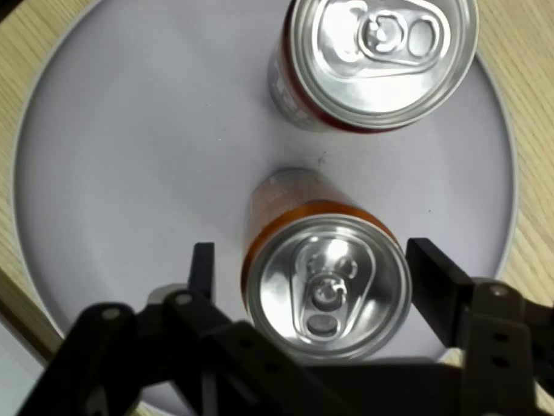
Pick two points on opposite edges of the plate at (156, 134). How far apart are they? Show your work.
Real size ≈ 26.1 cm
Edges: (14, 171), (510, 134)
Apparent size = √((510 − 14)² + (171 − 134)²) = 497 px
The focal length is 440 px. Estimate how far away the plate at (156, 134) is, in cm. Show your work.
Distance from the camera = focal length × real size / apparent size = 440 × 26.1 / 497 = 23.1 cm
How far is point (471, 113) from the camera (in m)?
0.229
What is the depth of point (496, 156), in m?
0.231
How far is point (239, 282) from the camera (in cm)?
25.8
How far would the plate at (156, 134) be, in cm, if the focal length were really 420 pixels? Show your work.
Distance from the camera = focal length × real size / apparent size = 420 × 26.1 / 497 = 22.1 cm
